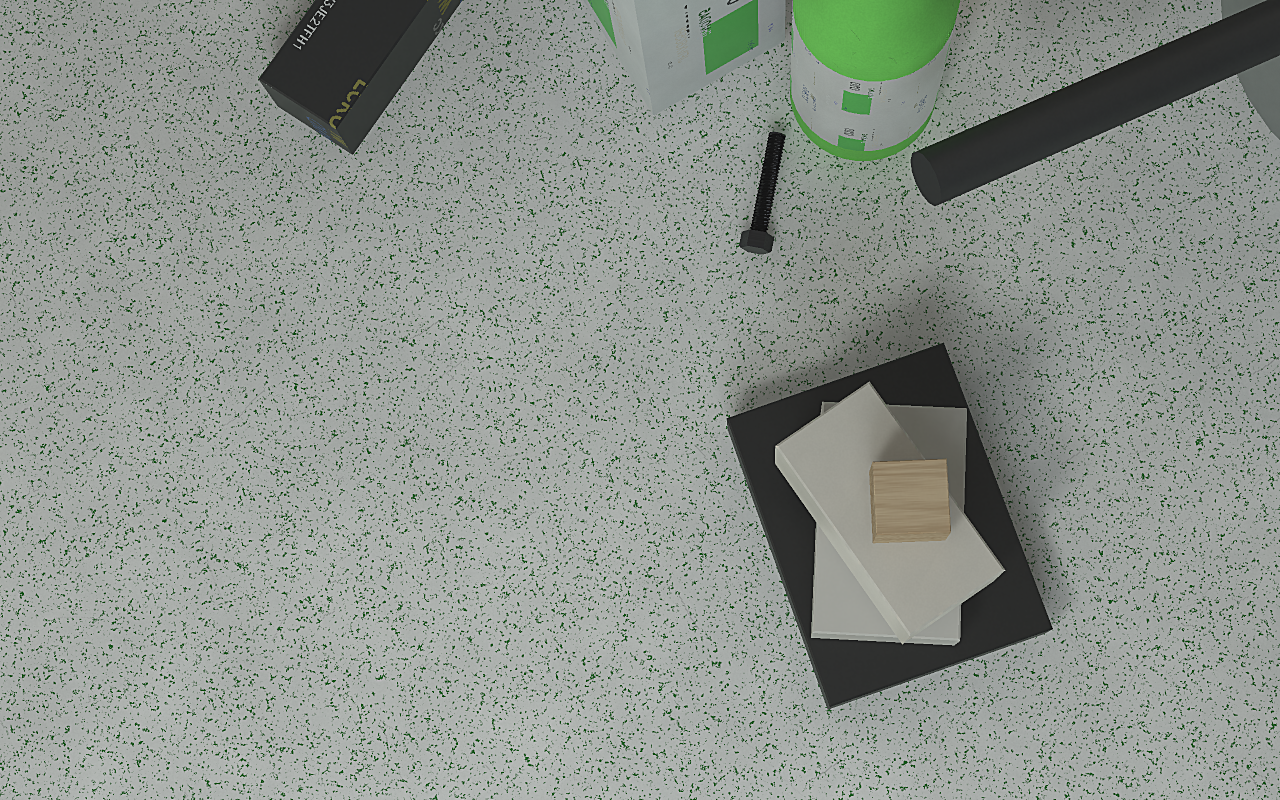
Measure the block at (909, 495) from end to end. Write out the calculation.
Physical span ≈ 3.0 cm
Edge pixels: (908, 460), (911, 541)
Span in the image = √((911 - 908)² + (541 - 460)²) = 81 px
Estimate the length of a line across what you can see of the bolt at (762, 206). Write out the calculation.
Physical span ≈ 5.5 cm
Edge pixels: (754, 252), (776, 132)
Span in the image = √((776 - 754)² + (252 - 132)²) = 122 px
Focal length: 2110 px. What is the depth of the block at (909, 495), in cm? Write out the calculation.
Distance from the camera = focal length · physical span / span in the image = 2110 · 3.0 / 81 = 78.1 cm
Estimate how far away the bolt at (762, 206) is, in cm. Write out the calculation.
Distance from the camera = focal length · physical span / span in the image = 2110 · 5.5 / 122 = 95.1 cm
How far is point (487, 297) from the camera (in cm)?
92.0
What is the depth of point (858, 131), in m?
0.88
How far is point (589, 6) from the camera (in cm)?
93.3
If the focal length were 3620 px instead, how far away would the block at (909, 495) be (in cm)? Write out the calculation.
Distance from the camera = focal length · physical span / span in the image = 3620 · 3.0 / 81 = 134.1 cm
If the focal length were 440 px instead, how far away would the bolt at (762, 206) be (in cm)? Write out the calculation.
Distance from the camera = focal length · physical span / span in the image = 440 · 5.5 / 122 = 19.8 cm
